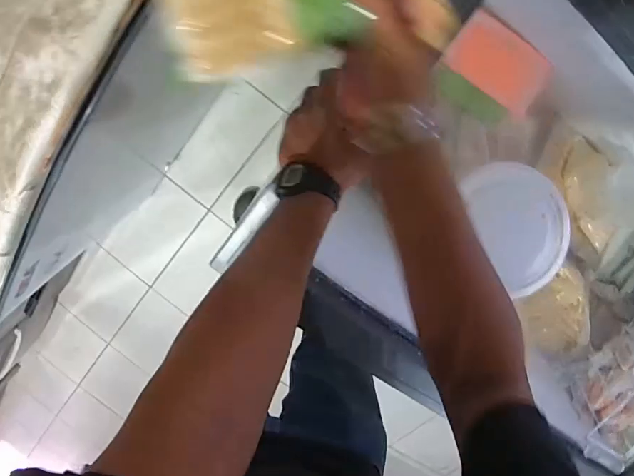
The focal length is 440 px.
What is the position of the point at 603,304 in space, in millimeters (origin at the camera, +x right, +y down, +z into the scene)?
(746, 192, 958)

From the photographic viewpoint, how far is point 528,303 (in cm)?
89.2

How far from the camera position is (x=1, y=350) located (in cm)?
122.5

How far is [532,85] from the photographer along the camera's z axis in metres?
0.70

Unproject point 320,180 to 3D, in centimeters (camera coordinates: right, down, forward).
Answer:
(0.4, -5.8, 44.4)

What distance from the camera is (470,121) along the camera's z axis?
0.88 metres

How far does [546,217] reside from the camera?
2.331 ft

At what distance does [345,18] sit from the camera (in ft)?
0.91

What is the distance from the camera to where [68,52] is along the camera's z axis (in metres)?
0.38

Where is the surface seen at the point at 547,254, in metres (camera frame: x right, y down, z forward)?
(0.405, 0.039, 0.697)

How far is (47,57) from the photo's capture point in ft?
1.24

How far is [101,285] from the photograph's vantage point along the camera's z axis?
1.46m
